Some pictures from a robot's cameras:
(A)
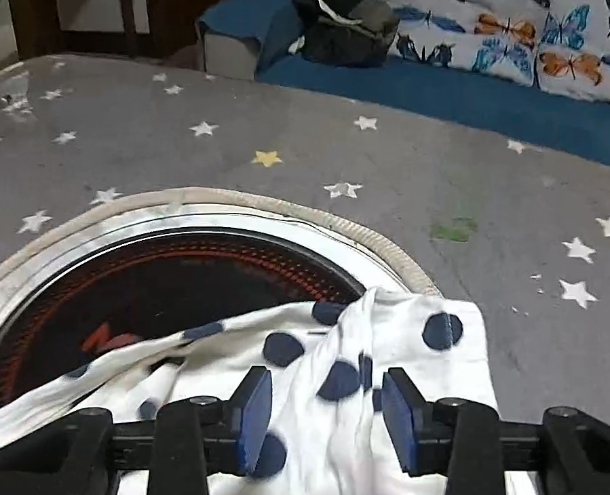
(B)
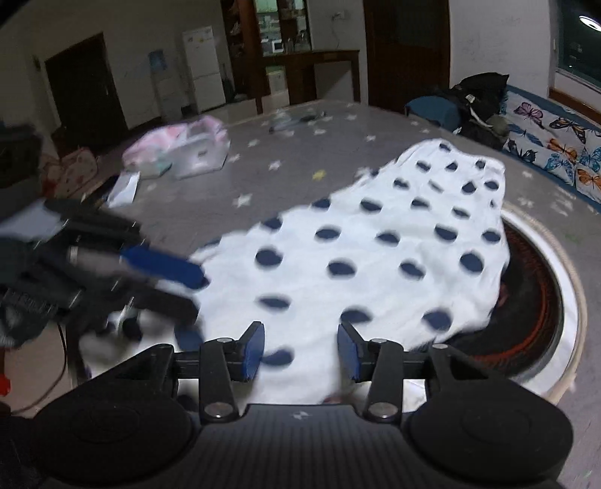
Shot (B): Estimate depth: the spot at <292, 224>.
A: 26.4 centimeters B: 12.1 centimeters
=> A
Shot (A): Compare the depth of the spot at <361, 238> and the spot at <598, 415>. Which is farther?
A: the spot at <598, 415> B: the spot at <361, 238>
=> B
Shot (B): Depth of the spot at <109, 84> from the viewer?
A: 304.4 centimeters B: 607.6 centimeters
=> A
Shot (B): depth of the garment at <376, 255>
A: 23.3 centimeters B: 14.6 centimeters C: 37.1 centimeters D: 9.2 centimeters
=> A
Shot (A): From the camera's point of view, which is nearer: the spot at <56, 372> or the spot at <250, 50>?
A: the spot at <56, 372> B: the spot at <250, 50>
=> A
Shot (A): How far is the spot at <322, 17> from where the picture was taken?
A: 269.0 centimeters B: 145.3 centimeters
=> B
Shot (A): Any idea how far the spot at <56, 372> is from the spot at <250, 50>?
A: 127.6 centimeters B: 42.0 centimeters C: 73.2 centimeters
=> A
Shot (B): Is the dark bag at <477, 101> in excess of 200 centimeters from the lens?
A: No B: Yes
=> A
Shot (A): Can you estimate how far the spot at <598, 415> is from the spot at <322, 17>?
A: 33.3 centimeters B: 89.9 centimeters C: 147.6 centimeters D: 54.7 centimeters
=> C
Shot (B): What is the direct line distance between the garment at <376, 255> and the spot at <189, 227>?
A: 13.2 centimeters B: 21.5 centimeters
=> B
